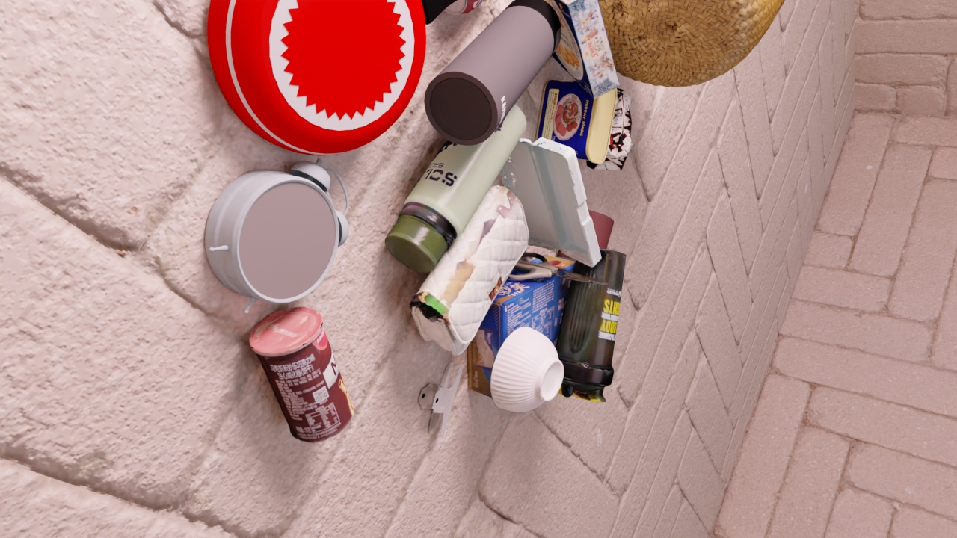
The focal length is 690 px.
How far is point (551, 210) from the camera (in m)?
0.914
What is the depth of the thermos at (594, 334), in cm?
100.7
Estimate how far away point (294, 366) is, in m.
0.648
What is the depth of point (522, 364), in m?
0.898
